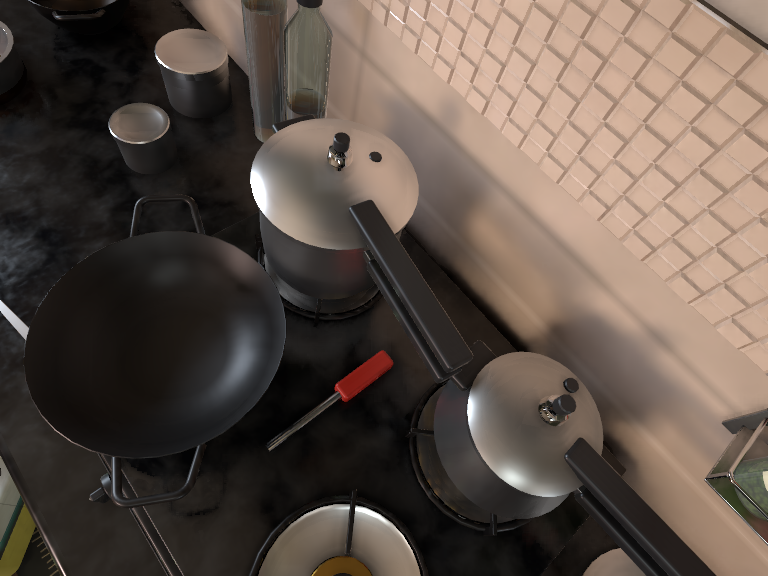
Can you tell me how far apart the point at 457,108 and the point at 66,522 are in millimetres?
700

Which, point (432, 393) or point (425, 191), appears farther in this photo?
point (425, 191)

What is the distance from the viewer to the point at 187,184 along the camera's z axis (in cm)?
84.0

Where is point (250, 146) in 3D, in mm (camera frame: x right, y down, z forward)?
(-256, -271, 905)

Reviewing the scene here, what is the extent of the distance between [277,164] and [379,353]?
0.279 m

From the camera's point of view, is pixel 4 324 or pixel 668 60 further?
pixel 4 324

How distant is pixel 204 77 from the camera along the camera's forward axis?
0.841 m

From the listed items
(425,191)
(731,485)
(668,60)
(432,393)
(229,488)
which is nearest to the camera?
(668,60)

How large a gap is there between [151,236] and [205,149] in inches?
14.27

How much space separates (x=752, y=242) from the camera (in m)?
0.396

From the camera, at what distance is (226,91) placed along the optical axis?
2.982 feet

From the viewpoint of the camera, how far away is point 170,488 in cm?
54.7

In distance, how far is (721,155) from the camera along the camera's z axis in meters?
0.382

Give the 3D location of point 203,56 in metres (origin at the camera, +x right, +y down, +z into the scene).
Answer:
(-0.326, -0.418, 0.852)

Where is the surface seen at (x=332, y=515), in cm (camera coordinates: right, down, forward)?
(-6.1, 27.1, 56.2)

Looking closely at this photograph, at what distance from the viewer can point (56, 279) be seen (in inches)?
28.34

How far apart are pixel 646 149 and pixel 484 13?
0.213 metres

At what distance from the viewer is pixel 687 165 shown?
40.6 centimetres

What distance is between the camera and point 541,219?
0.568 m

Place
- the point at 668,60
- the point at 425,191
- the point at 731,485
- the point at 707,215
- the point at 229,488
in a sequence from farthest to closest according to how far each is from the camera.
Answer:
1. the point at 425,191
2. the point at 229,488
3. the point at 731,485
4. the point at 707,215
5. the point at 668,60

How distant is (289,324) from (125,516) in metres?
0.312

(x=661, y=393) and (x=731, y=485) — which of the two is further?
(x=661, y=393)

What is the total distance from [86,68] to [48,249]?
1.376 ft
